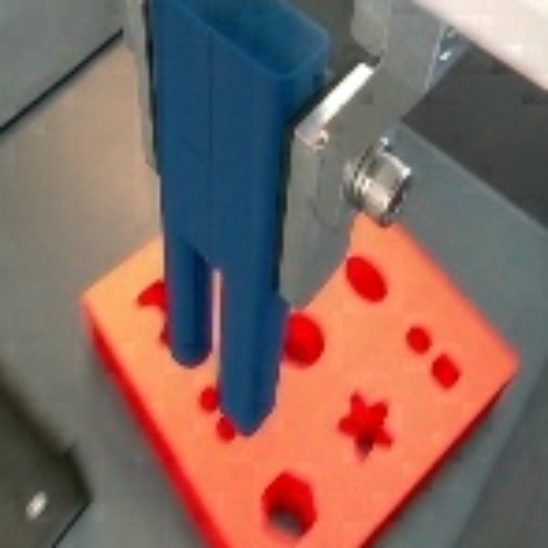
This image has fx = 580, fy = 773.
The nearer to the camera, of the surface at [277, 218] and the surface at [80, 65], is the surface at [277, 218].
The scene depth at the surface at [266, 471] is 378 millimetres.
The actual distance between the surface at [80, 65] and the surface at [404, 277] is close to 386 millimetres.
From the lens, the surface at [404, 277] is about 462 millimetres away.
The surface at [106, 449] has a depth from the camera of 425 millimetres.
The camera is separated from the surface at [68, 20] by 607 millimetres.
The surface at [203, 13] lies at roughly 116 millimetres from the camera.
